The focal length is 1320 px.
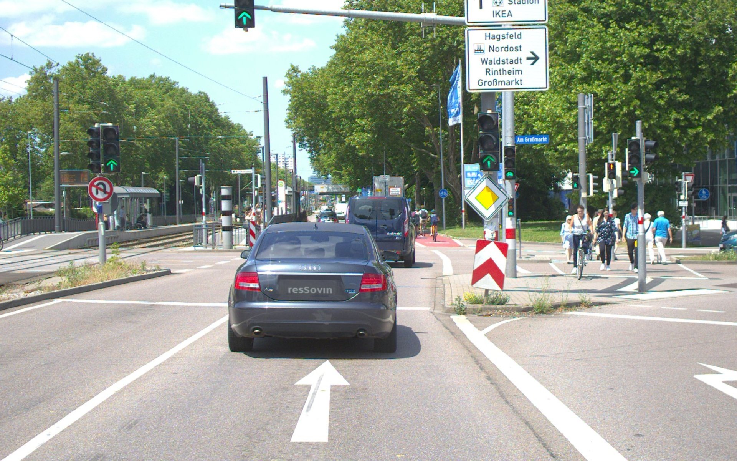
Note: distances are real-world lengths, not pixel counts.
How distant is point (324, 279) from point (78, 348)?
318 centimetres

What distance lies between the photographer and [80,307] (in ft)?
66.5

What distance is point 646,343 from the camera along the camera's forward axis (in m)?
16.1

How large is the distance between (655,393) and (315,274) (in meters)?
3.74

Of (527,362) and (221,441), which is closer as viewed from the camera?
(221,441)

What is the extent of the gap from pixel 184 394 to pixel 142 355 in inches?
125

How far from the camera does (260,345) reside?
14.3 m

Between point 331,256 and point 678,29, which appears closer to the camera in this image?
point 331,256

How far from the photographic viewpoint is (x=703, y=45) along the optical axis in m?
63.0

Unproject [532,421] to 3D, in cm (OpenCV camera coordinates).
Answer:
(123, 143, 971)

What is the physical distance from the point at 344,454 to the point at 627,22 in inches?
2316

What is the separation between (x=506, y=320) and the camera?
64.9 ft

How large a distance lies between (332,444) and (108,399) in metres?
2.69

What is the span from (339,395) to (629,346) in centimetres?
560

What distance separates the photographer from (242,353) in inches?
550

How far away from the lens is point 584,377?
12.4 metres

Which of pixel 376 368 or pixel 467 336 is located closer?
pixel 376 368

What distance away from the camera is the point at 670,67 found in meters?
65.1

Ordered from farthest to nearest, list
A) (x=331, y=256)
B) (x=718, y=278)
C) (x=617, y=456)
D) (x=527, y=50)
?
1. (x=718, y=278)
2. (x=527, y=50)
3. (x=331, y=256)
4. (x=617, y=456)

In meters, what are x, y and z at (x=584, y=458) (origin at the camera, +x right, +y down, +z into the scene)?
(1.35, 1.42, 8.11)

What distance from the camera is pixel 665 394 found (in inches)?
442

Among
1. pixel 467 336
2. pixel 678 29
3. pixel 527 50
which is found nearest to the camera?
pixel 467 336

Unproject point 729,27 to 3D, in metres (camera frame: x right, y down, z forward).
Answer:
(17.66, -9.57, 63.89)
